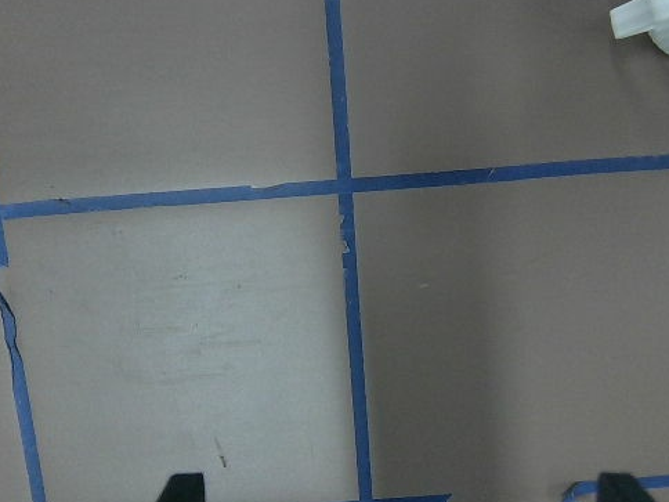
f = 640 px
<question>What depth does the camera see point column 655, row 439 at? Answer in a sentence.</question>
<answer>The image puts point column 655, row 439 at a depth of 47.0 centimeters.</answer>
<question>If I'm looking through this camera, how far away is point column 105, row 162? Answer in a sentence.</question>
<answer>The scene depth at point column 105, row 162 is 43.7 centimeters.</answer>
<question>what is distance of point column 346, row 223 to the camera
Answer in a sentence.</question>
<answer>Point column 346, row 223 is at a depth of 44.4 centimeters.</answer>
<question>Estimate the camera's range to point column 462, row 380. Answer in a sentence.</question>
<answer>From where the picture was taken, point column 462, row 380 is about 46.2 centimeters away.</answer>
